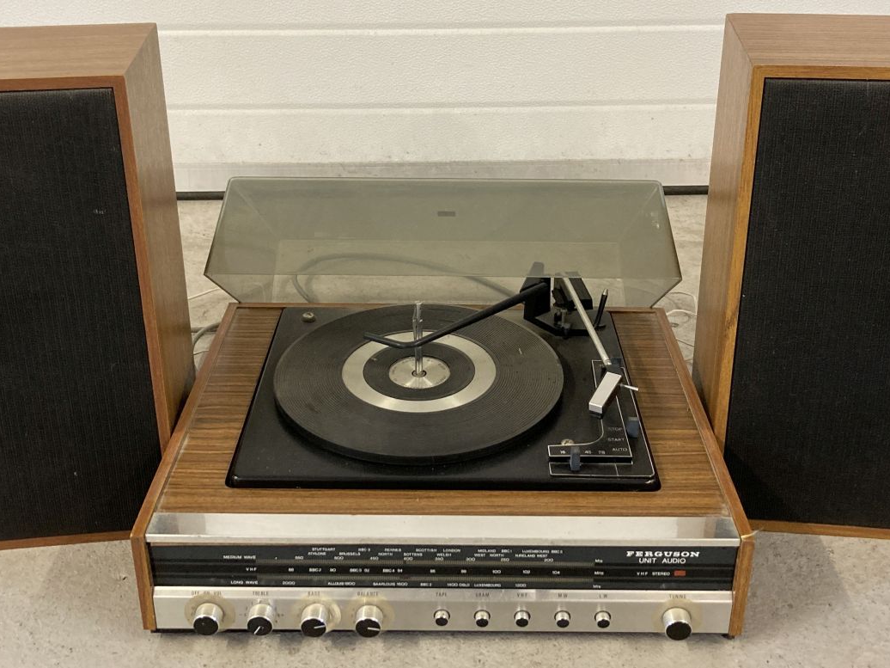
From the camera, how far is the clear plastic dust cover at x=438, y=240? approximately 172.9 cm
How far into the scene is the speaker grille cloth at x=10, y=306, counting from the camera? approximately 146.5 cm
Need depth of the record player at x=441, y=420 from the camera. approximately 152.1 cm
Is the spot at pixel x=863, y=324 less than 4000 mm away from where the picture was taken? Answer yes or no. yes
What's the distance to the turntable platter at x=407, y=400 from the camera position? approximately 154.4 cm
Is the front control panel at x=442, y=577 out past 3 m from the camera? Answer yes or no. no
